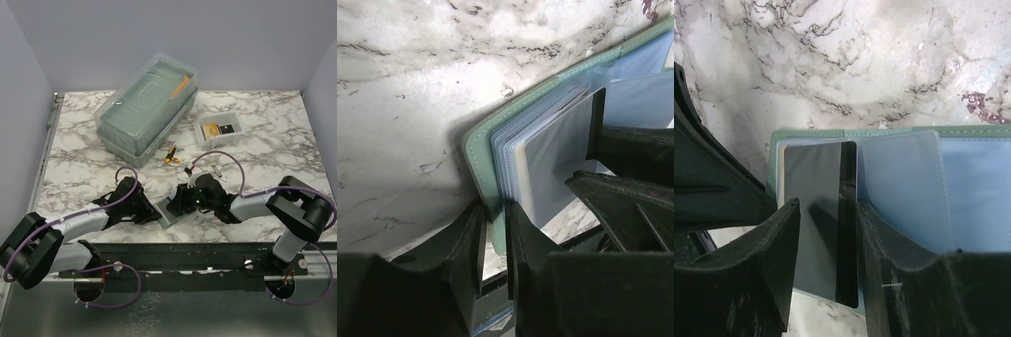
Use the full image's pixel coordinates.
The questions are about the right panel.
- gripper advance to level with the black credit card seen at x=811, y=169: 0.02 m
